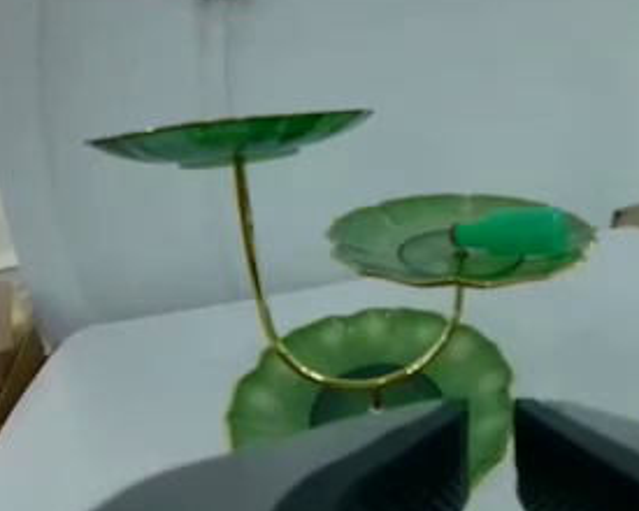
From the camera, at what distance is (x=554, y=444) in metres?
0.069

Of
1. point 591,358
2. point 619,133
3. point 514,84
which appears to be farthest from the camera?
point 619,133

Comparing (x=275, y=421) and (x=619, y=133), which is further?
(x=619, y=133)

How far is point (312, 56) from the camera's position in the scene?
55.5cm

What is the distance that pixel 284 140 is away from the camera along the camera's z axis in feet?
0.597

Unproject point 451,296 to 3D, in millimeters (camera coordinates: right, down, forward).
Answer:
(192, 64, 500)

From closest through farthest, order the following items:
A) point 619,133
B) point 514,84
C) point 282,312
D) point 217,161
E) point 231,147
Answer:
1. point 231,147
2. point 217,161
3. point 282,312
4. point 514,84
5. point 619,133

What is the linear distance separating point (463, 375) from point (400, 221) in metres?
0.163

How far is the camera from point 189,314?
573 millimetres

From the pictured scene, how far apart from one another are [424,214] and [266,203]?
14.21 inches

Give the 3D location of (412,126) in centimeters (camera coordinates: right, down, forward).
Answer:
(16.3, -24.6, 62.8)

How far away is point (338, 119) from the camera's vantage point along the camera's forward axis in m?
0.181

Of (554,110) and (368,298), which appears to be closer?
(368,298)

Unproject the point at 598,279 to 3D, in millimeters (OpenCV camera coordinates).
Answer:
(444, 49, 448)

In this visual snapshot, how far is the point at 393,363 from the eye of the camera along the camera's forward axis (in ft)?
1.206

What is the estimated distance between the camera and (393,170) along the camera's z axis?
2.142ft

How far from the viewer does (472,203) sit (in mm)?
326

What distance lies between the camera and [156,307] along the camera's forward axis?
0.650m

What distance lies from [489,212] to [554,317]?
0.216 m

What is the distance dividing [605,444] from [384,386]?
265mm

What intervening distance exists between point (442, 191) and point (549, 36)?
469mm

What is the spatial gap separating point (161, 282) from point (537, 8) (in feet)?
3.085

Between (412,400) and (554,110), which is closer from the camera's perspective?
(412,400)
